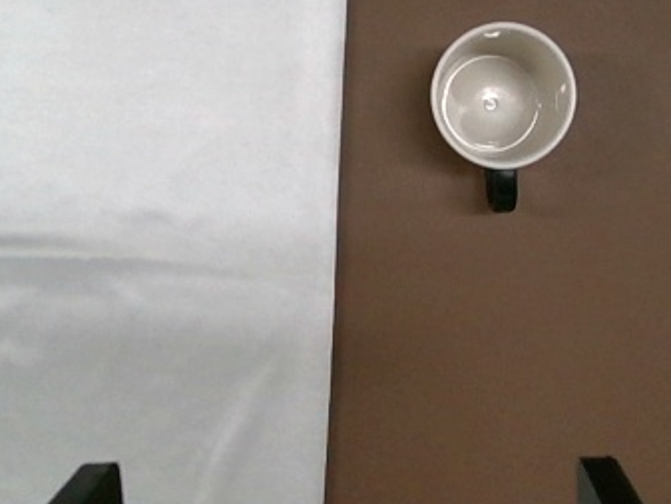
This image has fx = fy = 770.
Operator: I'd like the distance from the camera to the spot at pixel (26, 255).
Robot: 0.624 meters
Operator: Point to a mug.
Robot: (504, 96)
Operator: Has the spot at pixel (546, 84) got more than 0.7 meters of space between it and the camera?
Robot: nope
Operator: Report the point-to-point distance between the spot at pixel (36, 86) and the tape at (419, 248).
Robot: not found
